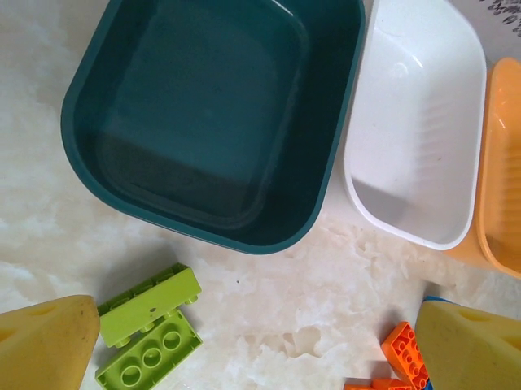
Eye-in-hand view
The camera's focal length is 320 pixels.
Operator: To group a napkin with the small lime green lego located at (129,313), which side of the photo, right or left, should it be placed on?
Robot: left
Operator: Suppose a robot drags the small lime green lego located at (129,313) a little to the left. Relative to the image, is that toward the centre or away from the centre?
Robot: away from the centre
